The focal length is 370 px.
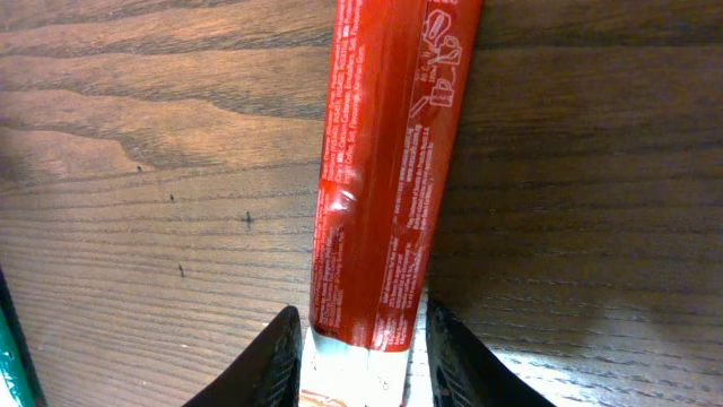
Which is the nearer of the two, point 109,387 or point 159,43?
point 159,43

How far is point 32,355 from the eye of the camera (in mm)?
183

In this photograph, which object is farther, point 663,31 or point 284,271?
point 284,271

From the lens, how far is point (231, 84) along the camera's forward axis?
102mm

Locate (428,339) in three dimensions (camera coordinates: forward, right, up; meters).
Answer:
(0.095, 0.018, -0.036)

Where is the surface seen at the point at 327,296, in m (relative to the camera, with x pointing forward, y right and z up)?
(0.088, -0.008, -0.023)

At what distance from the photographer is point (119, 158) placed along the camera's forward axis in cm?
12.6

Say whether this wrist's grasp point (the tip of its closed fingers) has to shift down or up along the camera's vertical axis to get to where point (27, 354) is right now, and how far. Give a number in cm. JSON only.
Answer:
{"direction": "down", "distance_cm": 4.2}

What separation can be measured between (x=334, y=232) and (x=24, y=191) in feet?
0.495

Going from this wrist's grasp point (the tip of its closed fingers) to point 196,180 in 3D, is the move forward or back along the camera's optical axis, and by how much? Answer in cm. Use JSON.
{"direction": "forward", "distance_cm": 2.1}

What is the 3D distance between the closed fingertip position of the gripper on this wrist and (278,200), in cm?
4.3

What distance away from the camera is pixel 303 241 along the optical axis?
0.106 metres

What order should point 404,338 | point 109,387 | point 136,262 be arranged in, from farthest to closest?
point 109,387
point 136,262
point 404,338

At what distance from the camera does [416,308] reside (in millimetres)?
88

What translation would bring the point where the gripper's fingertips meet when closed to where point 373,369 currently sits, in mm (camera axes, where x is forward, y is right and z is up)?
(-3, 4, -7)

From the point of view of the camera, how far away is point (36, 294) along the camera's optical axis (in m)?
0.167

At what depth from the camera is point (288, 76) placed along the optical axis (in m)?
0.095

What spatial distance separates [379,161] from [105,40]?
103 millimetres

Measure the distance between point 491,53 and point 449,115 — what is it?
0.016m

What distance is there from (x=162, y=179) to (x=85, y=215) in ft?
0.154

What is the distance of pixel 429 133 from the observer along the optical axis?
76 mm

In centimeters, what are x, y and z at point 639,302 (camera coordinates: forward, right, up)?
(7.8, 6.0, -2.2)

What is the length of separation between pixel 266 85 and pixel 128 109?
5.4 centimetres

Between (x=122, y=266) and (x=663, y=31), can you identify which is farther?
(x=122, y=266)

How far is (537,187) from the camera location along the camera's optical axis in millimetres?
80

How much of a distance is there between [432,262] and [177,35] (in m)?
0.096

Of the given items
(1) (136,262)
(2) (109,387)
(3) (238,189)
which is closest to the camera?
(3) (238,189)
